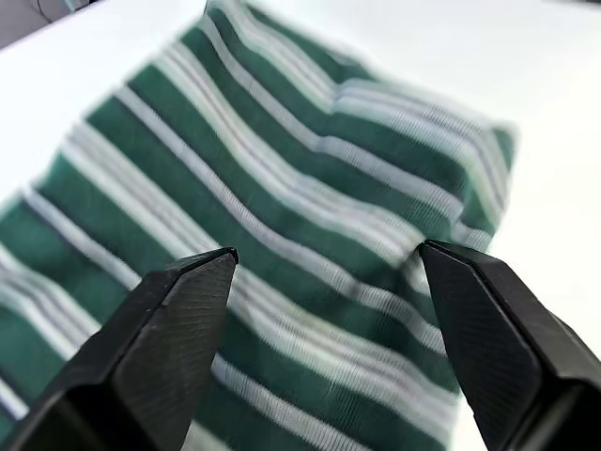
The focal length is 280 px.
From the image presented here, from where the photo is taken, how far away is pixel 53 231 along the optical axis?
4.18 inches

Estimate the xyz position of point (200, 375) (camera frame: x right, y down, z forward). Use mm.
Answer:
(-28, 35, 73)

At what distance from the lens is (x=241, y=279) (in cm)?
10.4

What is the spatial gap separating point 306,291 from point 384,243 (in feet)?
0.103

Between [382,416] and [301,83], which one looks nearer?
[382,416]

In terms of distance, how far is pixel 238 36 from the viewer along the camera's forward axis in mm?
134

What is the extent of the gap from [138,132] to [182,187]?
0.101 feet

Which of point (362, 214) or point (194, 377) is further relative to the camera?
point (362, 214)

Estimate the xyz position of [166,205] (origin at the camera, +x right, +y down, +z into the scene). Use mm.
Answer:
(-56, -14, 110)

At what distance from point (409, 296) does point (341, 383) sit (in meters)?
0.036

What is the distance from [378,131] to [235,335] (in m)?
0.091

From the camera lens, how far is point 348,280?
0.319 ft

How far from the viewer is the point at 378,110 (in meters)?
0.110

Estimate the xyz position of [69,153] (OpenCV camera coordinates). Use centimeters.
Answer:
(-9.6, -3.5, 11.3)

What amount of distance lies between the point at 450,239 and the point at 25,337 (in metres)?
0.153

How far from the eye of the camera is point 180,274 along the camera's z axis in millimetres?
67

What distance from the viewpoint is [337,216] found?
10.4cm

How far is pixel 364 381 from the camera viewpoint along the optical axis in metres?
0.089

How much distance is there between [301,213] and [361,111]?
0.048 metres

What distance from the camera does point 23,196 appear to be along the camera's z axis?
0.367 ft
